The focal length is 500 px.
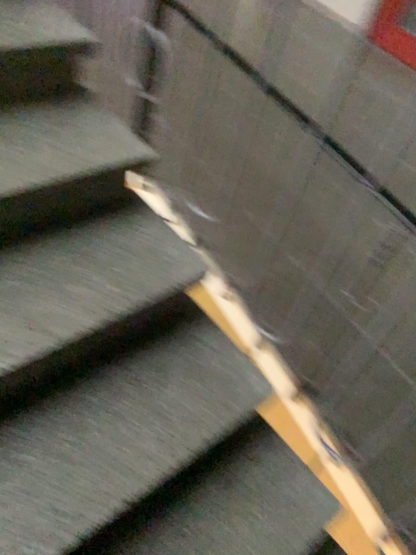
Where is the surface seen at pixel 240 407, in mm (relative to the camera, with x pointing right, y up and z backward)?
(80, -317, -1236)

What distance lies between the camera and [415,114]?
402cm

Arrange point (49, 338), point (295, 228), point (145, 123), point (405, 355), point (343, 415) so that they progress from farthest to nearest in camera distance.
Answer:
1. point (145, 123)
2. point (295, 228)
3. point (405, 355)
4. point (343, 415)
5. point (49, 338)

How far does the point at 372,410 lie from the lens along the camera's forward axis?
6.63 ft

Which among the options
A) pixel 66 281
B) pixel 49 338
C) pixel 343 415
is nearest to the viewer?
pixel 49 338

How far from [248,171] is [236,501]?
2.04 meters

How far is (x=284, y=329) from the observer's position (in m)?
2.22

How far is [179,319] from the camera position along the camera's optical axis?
129cm

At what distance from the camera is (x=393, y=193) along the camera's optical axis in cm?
315

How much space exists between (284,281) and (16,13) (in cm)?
153

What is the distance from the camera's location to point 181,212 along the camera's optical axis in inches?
99.2

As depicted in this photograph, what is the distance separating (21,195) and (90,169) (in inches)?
6.9

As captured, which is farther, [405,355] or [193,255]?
[405,355]

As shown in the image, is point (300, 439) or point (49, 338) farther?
point (300, 439)

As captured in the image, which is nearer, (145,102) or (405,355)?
(405,355)

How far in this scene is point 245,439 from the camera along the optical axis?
4.35ft

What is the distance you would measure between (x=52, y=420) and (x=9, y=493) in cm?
16

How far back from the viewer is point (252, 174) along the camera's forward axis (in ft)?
9.47

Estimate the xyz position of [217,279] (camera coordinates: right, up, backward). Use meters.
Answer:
(0.04, -0.01, -2.32)

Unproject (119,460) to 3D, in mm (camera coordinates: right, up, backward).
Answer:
(-186, -384, -1075)

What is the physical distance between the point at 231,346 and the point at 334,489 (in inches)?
39.5

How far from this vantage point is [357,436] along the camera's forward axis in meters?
1.93

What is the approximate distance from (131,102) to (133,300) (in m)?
2.27
